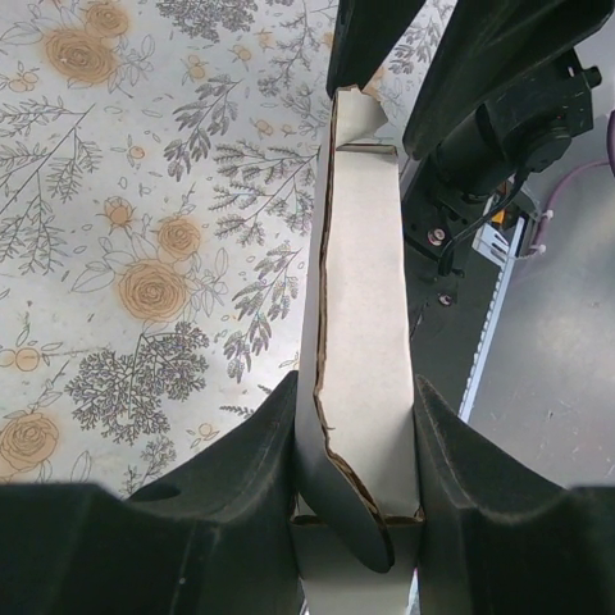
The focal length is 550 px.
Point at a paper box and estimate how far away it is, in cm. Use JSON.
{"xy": [356, 481], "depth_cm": 10.2}
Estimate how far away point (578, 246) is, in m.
0.562
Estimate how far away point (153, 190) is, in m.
0.361
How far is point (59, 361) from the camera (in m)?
0.300
